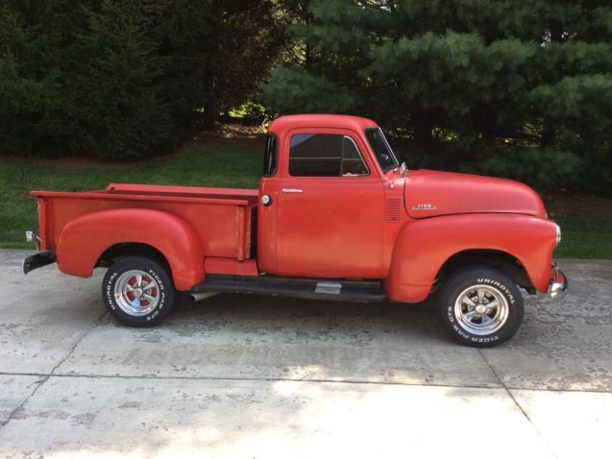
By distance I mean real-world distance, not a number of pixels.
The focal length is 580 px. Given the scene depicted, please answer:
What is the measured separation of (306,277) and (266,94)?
5068 mm

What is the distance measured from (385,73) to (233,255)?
16.0ft

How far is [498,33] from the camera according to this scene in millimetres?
9096

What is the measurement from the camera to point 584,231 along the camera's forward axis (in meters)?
9.86

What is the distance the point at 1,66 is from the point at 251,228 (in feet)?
27.4

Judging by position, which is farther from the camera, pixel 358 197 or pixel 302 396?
pixel 358 197

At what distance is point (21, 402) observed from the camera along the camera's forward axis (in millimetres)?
3911

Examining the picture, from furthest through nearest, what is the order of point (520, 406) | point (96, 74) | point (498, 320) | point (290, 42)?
1. point (290, 42)
2. point (96, 74)
3. point (498, 320)
4. point (520, 406)

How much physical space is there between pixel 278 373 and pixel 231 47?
38.4 ft

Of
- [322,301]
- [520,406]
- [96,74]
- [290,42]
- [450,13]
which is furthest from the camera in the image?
[290,42]

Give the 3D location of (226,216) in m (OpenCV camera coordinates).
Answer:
(-0.71, -0.12, 5.16)

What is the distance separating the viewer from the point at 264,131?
16.2 m

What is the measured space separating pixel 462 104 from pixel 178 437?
6.95 m

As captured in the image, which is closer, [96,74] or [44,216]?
[44,216]

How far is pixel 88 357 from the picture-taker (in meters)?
4.67

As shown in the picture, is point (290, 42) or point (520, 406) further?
point (290, 42)

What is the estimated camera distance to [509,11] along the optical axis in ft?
27.9

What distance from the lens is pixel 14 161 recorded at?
12331 millimetres

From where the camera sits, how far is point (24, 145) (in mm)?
12222

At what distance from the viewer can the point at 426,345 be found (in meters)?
5.01

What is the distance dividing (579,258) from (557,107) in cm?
220

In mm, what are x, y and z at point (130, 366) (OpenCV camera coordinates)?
(-1363, 1061, 4503)

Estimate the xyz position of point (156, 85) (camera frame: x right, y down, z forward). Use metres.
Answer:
(-3.18, -3.04, 12.31)
